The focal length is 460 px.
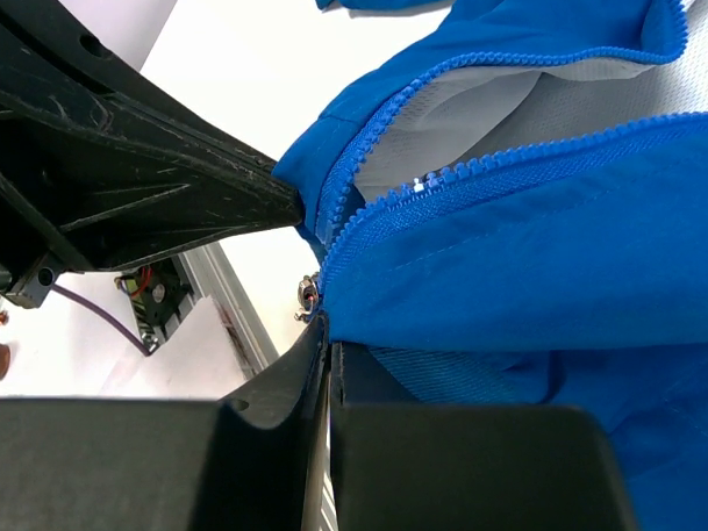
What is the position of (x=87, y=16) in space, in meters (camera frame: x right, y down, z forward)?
(-0.355, -0.331, 0.604)

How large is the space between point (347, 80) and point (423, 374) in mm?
318

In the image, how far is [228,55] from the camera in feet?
1.67

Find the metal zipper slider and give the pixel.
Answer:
[309,293]

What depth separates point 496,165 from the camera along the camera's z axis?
0.11 metres

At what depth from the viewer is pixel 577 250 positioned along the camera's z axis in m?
0.11

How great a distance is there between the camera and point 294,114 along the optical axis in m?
0.42

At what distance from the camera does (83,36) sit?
5.49 inches

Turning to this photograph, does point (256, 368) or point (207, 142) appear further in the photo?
point (256, 368)

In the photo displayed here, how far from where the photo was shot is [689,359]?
0.17 m

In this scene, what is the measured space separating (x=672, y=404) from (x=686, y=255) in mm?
100

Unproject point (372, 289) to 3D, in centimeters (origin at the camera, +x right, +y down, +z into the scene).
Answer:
(0.5, 0.6, 11.9)

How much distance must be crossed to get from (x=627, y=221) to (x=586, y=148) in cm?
2.1

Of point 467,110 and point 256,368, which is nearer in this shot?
point 467,110

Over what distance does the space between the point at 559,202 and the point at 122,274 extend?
569mm

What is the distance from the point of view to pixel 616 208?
0.11m

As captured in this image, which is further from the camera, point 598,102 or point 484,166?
point 598,102

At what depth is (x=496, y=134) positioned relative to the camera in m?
0.27
